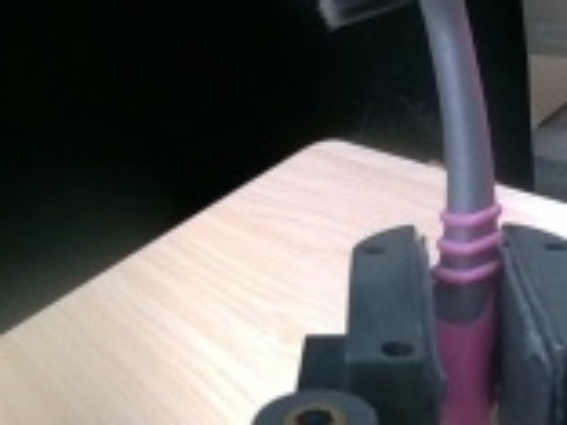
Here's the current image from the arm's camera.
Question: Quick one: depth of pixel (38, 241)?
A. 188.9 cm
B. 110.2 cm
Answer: B. 110.2 cm

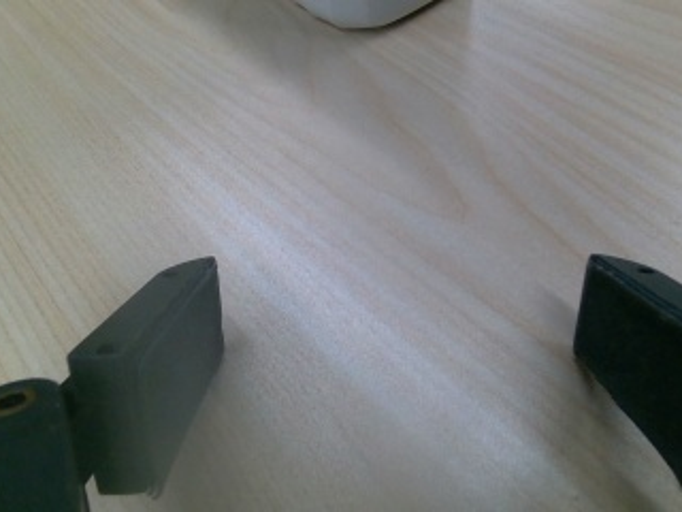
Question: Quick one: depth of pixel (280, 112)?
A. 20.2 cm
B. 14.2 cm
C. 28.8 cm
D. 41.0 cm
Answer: B. 14.2 cm

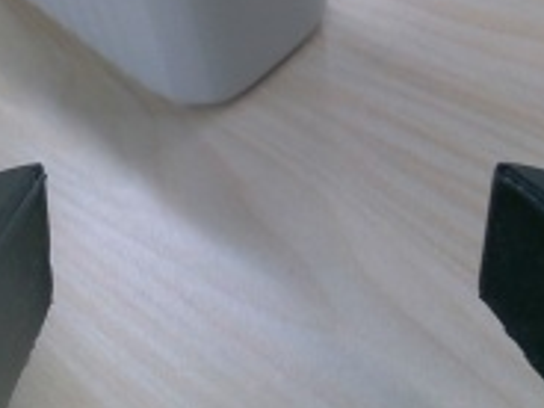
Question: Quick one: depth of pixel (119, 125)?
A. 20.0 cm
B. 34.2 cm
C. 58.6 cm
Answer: A. 20.0 cm

